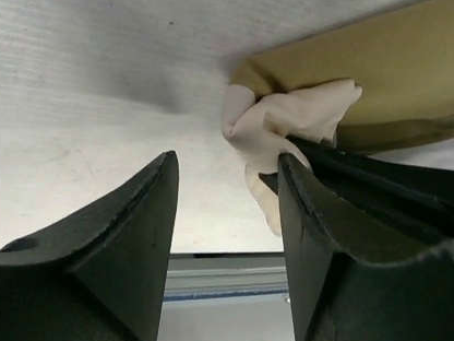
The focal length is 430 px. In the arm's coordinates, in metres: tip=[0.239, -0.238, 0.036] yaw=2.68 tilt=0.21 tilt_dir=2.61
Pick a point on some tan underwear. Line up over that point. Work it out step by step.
Tan underwear: pixel (442, 49)
Going straight down, the gripper lands at: (217, 104)
Error right in the image ≈ 0.079 m
Error up in the image ≈ 0.023 m
Image right, in the arm's axes = (cos(yaw), sin(yaw)) = (cos(2.68), sin(2.68)) = (-0.895, 0.445)
Image up, in the arm's axes = (-sin(yaw), cos(yaw)) = (-0.445, -0.895)
Move = error right × image right + error up × image up = 0.079 × (-0.895, 0.445) + 0.023 × (-0.445, -0.895) = (-0.081, 0.015) m
Goal = tip + move = (0.239, -0.238) + (-0.081, 0.015) = (0.158, -0.223) m
Distance to move = √((-0.081)² + 0.015²) = 0.082 m
Lined up to begin with (within 0.02 m)? 0.082 ≥ 0.02, so no
